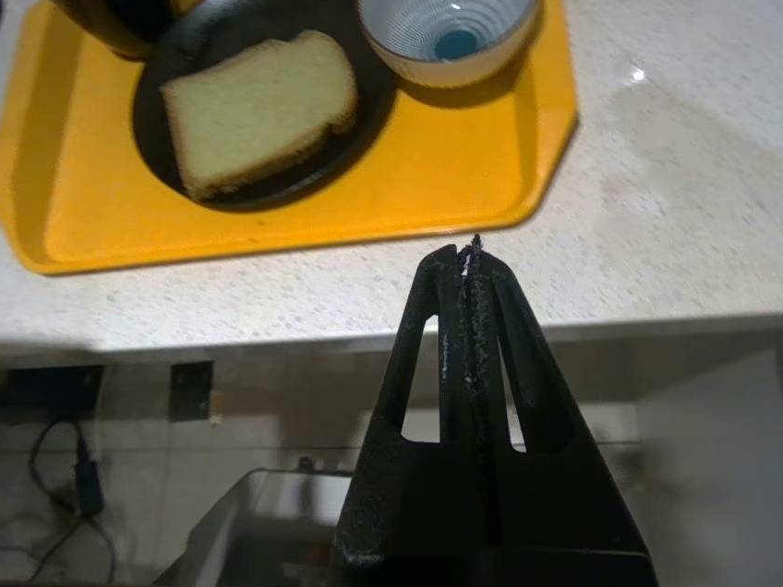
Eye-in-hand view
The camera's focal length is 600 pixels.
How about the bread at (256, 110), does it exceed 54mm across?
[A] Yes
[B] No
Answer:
[A] Yes
